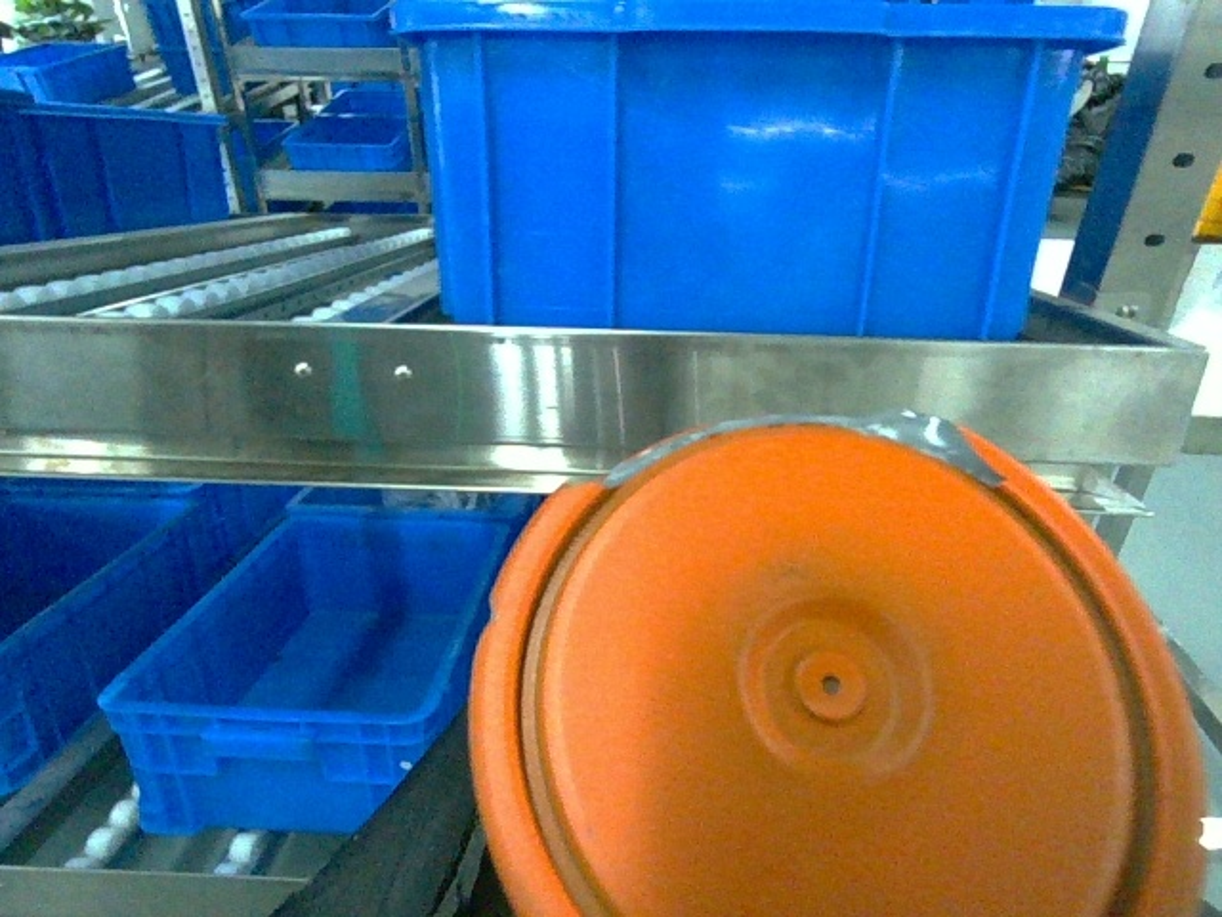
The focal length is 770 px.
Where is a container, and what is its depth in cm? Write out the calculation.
Pixel: (669, 163)
Edges: (430, 163), (1052, 171)
Size in the image = √((1052 - 430)² + (171 - 163)²) = 622 px
Real size ≈ 31.9 cm
Distance from the camera = focal length · real size / size in the image = 770 · 31.9 / 622 = 39.5 cm
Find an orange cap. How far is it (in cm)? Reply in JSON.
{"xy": [804, 669], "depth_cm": 8.0}
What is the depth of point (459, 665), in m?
0.796
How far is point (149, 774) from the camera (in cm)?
74.1
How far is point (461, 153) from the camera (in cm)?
39.1
